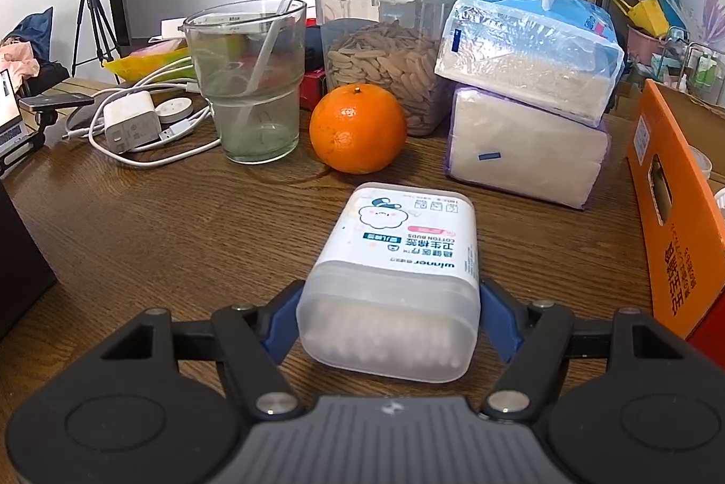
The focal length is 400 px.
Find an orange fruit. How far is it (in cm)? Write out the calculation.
Position in the image: (358, 128)
Edges: (309, 129), (406, 129)
Apparent size = 406 − 309 = 97 px
Actual size ≈ 6.2 cm
Depth = focal length × actual size ÷ apparent size = 400 × 6.2 ÷ 97 = 25.6 cm
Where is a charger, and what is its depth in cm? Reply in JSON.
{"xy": [131, 119], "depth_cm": 26.9}
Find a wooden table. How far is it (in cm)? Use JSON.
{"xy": [158, 239], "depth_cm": 20.5}
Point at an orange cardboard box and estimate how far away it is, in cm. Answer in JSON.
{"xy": [678, 239], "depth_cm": 15.9}
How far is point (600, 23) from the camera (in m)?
0.195
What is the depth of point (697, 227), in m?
0.139
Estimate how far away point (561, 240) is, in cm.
21.6
